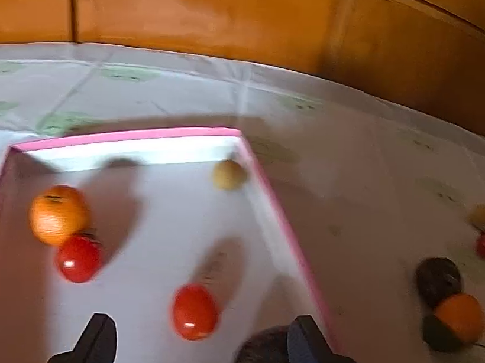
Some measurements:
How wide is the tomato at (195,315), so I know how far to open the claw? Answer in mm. 24 mm, roughly.
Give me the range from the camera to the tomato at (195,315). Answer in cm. Estimated at 17.9 cm.
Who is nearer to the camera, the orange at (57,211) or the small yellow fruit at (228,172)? That's the orange.
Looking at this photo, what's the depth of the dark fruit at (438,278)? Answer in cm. Its depth is about 21.9 cm.
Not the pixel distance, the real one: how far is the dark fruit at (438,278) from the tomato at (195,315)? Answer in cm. Roughly 17.8 cm in a straight line.
